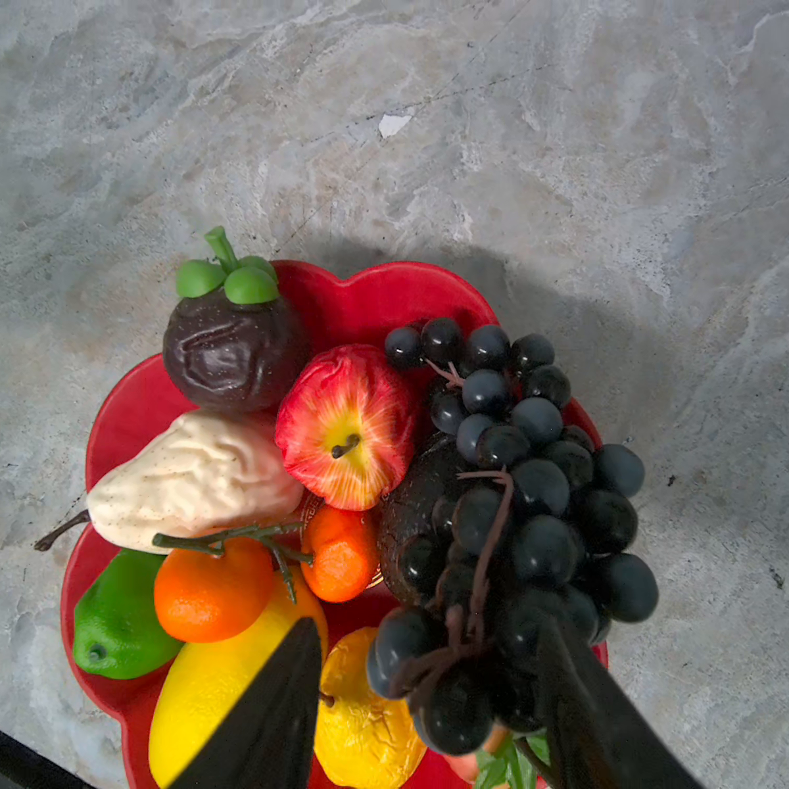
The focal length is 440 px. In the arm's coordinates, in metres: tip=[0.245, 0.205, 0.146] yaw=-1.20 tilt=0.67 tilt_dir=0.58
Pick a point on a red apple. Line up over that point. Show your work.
Red apple: pixel (346, 412)
Spot straight below the gripper: (438, 610)
Error right in the image ≈ -0.043 m
Error up in the image ≈ 0.057 m
Image right, in the arm's axes = (cos(yaw), sin(yaw)) = (cos(-1.20), sin(-1.20)) = (0.362, -0.932)
Image up, in the arm's axes = (-sin(yaw), cos(yaw)) = (0.932, 0.362)
Move = error right × image right + error up × image up = -0.043 × (0.362, -0.932) + 0.057 × (0.932, 0.362) = (0.038, 0.061) m
New position = tip + move = (0.245, 0.205) + (0.038, 0.061) = (0.283, 0.266) m
Length of the move = √(0.038² + 0.061²) = 0.072 m
Lined up before moving (within 0.02 m)? 0.072 ≥ 0.02, so no
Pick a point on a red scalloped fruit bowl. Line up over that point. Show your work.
Red scalloped fruit bowl: pixel (351, 310)
Spot straight below the gripper: (438, 610)
Error right in the image ≈ -0.053 m
Error up in the image ≈ 0.110 m
Image right, in the arm's axes = (cos(yaw), sin(yaw)) = (cos(-1.20), sin(-1.20)) = (0.362, -0.932)
Image up, in the arm's axes = (-sin(yaw), cos(yaw)) = (0.932, 0.362)
Move = error right × image right + error up × image up = -0.053 × (0.362, -0.932) + 0.110 × (0.932, 0.362) = (0.083, 0.089) m
New position = tip + move = (0.245, 0.205) + (0.083, 0.089) = (0.328, 0.294) m
Length of the move = √(0.083² + 0.089²) = 0.122 m
Lined up before moving (within 0.02 m)? 0.122 ≥ 0.02, so no
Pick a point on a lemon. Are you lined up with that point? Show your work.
Lemon: pixel (215, 669)
Spot straight below the gripper: (438, 610)
Error right in the image ≈ -0.101 m
Error up in the image ≈ -0.039 m
Image right, in the arm's axes = (cos(yaw), sin(yaw)) = (cos(-1.20), sin(-1.20)) = (0.362, -0.932)
Image up, in the arm's axes = (-sin(yaw), cos(yaw)) = (0.932, 0.362)
Move = error right × image right + error up × image up = -0.101 × (0.362, -0.932) + (-0.039) × (0.932, 0.362) = (-0.073, 0.080) m
New position = tip + move = (0.245, 0.205) + (-0.073, 0.080) = (0.172, 0.285) m
Length of the move = √((-0.073)² + 0.080²) = 0.108 m
Lined up (within 0.02 m)? 0.108 ≥ 0.02, so no
